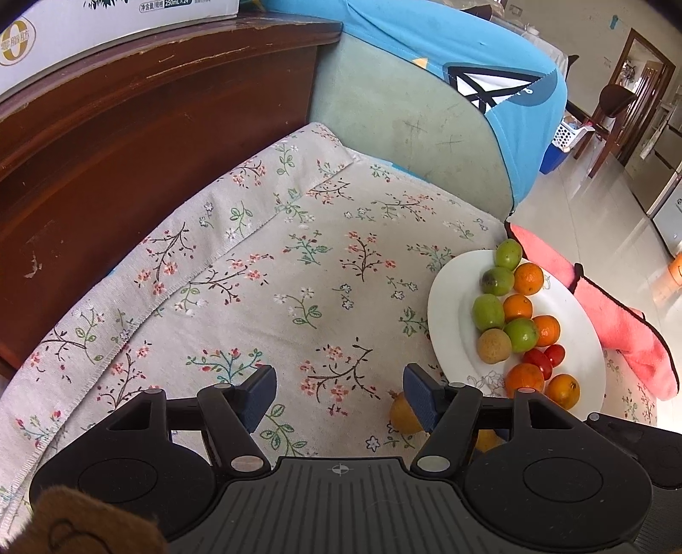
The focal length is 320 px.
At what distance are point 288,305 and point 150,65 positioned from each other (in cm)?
19.6

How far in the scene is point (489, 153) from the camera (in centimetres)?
33.5

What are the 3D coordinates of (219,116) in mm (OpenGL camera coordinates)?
(-106, 155, -230)

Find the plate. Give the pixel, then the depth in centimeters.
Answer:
(448, 307), 25.5 centimeters

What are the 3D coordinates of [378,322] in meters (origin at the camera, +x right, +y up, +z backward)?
(0.028, -0.021, -0.243)

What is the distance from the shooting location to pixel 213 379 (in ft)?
0.63

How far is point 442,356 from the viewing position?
22.2 cm

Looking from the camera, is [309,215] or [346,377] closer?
[346,377]

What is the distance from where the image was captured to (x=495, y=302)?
24.1 centimetres

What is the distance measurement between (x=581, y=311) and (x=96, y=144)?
0.45 metres

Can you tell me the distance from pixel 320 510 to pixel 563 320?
326 millimetres

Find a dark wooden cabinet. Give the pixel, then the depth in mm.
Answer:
[107,141], 142 mm

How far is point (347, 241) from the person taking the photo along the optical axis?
0.962 feet

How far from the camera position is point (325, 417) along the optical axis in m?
0.19

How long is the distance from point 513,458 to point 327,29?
40.2 cm

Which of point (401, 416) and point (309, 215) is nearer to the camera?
point (401, 416)

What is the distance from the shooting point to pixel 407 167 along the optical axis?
401mm

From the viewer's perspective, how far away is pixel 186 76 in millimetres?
169

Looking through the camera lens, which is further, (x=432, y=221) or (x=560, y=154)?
(x=560, y=154)
